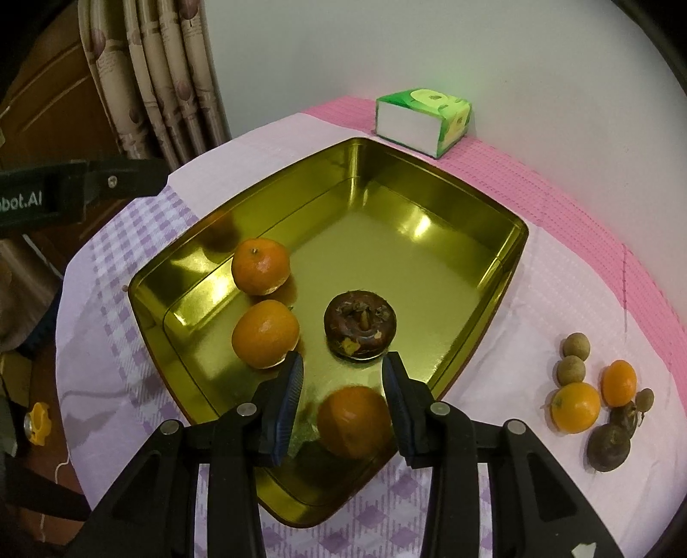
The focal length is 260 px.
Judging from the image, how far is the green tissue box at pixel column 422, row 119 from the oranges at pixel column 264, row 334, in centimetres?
29.5
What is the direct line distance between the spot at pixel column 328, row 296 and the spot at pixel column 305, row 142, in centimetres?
23.7
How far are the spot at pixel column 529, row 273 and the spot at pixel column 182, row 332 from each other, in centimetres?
28.6
